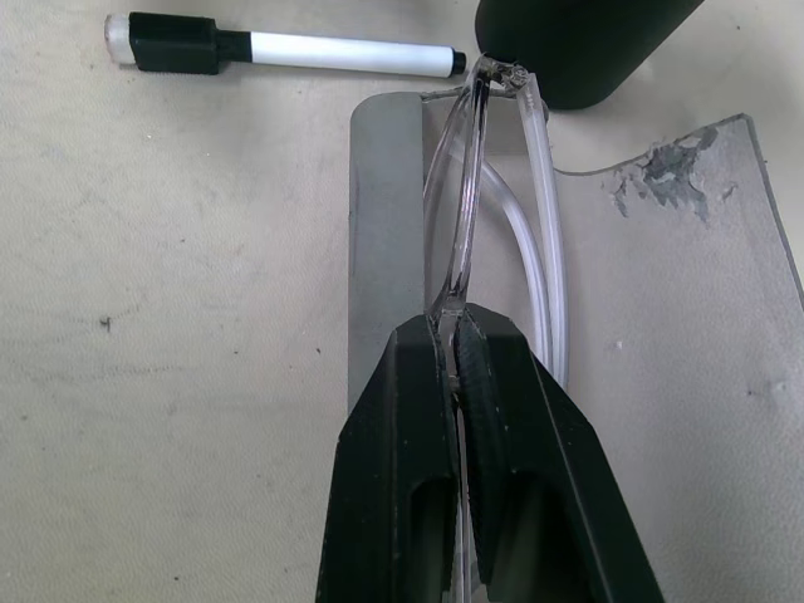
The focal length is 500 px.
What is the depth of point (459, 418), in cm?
7.4
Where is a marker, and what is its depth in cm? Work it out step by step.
Position in the image: (155, 43)
Opposite edges: (106, 39), (465, 59)
Apparent size = √((465 − 106)² + (59 − 39)²) = 360 px
True size ≈ 11.5 cm
Depth = focal length × true size / apparent size = 500 × 11.5 / 360 = 16.0 cm
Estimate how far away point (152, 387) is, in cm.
12.3
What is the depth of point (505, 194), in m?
0.134
